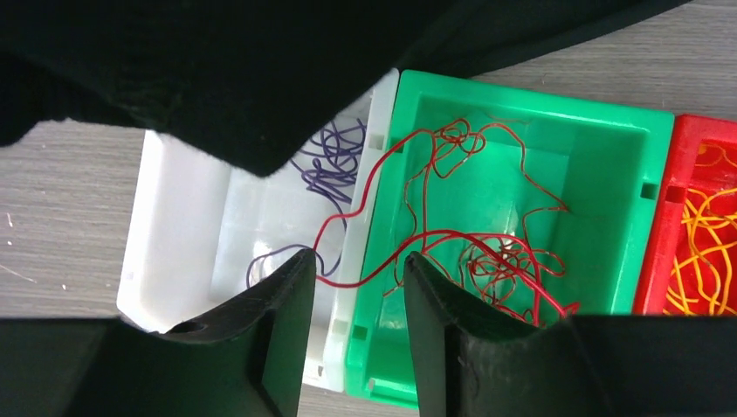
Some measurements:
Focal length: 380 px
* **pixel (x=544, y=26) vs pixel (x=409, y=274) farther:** pixel (x=544, y=26)
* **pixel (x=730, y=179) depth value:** 215 mm
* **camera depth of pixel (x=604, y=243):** 179 mm
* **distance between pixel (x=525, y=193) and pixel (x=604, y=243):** 69 mm
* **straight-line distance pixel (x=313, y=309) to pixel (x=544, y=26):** 220 mm
